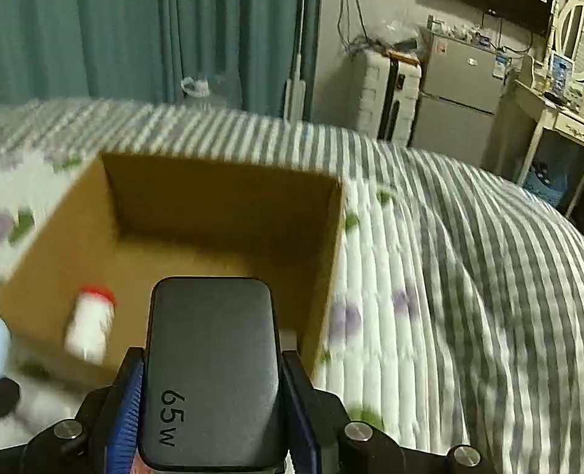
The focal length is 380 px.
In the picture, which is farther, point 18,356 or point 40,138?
point 40,138

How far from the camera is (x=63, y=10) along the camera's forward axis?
1.074 metres

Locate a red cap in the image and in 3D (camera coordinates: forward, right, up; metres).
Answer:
(100, 293), at (0.295, -0.164, -0.048)

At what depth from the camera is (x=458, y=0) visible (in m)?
1.587

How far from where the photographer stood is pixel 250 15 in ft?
6.151

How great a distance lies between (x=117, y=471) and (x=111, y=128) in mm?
566

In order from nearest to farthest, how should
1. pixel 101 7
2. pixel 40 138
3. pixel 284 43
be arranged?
pixel 40 138 < pixel 101 7 < pixel 284 43

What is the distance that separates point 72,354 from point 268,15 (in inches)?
85.52

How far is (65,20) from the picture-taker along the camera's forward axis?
1111 mm

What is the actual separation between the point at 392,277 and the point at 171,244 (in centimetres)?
22.8

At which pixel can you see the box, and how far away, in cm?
(57, 270), 26.5 cm

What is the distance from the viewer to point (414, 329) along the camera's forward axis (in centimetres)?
31.8

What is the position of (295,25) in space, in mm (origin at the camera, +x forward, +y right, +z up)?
(1921, 75, 1199)

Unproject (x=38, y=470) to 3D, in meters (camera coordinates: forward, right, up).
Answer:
(0.051, -0.047, -0.046)

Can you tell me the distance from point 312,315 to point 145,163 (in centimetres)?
19.5

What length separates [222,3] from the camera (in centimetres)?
185.8

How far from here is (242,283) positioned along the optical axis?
12.4 cm

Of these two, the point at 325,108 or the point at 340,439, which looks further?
the point at 325,108

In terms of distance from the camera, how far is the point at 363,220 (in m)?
0.424

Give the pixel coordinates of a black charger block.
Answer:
(213,375)
